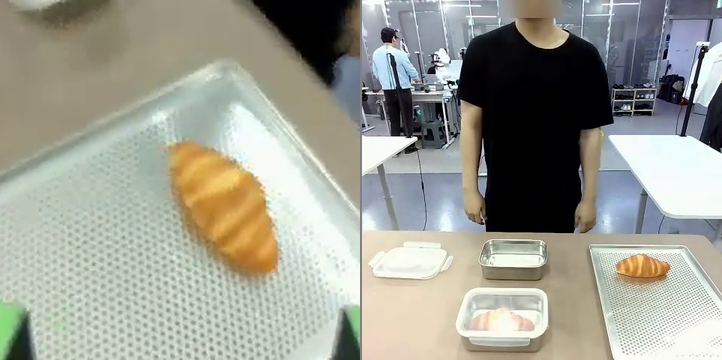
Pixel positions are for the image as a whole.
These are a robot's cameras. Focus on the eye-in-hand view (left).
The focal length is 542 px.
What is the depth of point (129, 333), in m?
0.448
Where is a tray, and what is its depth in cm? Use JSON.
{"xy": [94, 303], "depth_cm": 45.6}
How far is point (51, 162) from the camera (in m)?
0.511
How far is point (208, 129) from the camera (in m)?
0.554
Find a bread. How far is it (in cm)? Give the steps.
Position in the image: (223, 205)
Opposite edges: (207, 147), (241, 273)
Size in the image = sqrt((241 - 207)**2 + (273 - 147)**2) = 131 px
Real size ~ 12.1 cm
Depth = focal length * real size / size in the image = 542 * 12.1 / 131 = 50.1 cm
